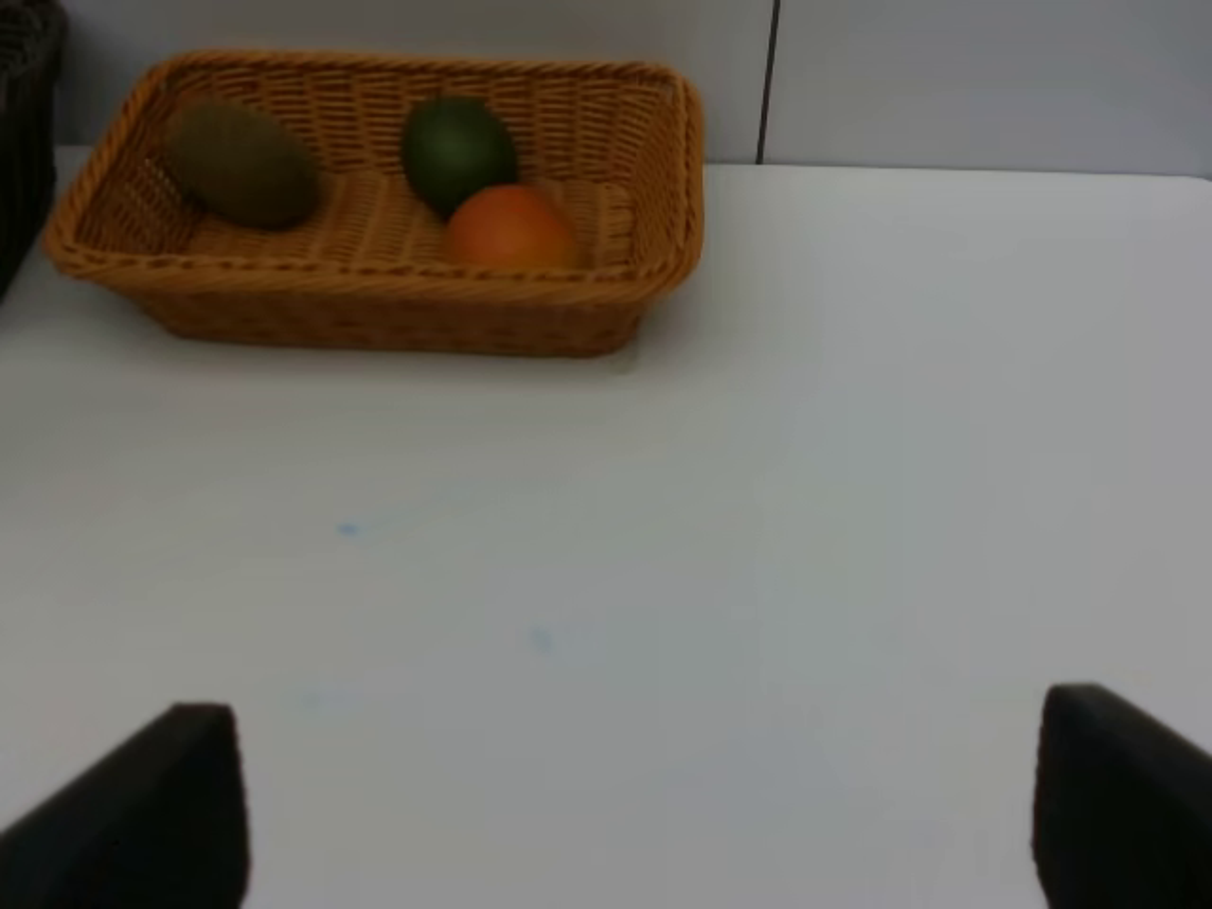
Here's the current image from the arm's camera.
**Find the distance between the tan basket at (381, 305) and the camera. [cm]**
Roughly 51.8 cm from the viewpoint.

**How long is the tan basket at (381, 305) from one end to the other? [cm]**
My estimate is 29.7 cm.

